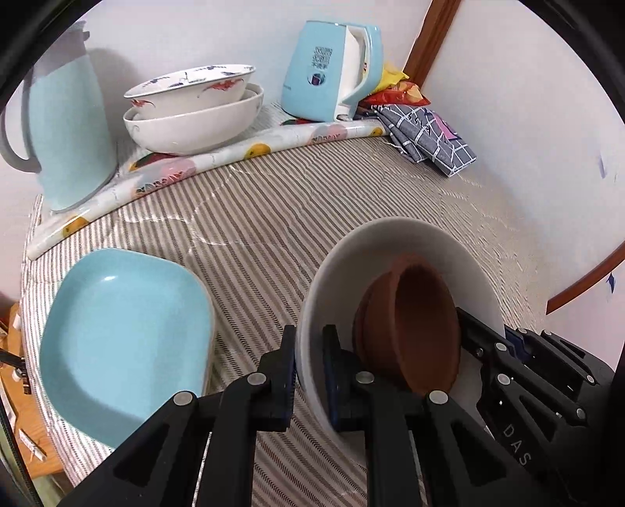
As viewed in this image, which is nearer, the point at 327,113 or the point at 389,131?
the point at 327,113

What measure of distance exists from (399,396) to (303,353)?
0.125 feet

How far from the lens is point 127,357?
0.138m

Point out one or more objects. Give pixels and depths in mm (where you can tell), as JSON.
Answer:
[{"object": "fruit-print mat", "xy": [250, 150], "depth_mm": 268}, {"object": "white bowl", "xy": [391, 242], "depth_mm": 117}, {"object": "striped cloth", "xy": [274, 218], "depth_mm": 244}, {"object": "checked cloth", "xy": [434, 137]}, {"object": "kettle", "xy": [332, 70], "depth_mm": 284}, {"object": "blue jug", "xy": [70, 129]}]

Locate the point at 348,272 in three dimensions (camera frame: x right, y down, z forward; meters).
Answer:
(0.018, 0.001, 0.108)

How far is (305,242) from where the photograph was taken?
0.779ft

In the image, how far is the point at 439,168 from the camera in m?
0.413

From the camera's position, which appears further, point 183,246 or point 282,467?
point 183,246

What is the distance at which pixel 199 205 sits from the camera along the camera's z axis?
233 mm

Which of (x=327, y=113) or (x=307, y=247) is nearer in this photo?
(x=307, y=247)

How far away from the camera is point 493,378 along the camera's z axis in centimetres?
7.4

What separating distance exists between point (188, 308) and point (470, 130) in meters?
0.809

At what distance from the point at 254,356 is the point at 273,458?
83 millimetres

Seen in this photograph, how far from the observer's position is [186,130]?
19.9 cm

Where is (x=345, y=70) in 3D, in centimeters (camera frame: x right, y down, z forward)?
(6.0, -32.4, 28.4)

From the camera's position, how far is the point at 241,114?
226mm

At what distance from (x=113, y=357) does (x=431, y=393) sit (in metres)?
0.207

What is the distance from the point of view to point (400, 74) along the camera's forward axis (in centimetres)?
39.2
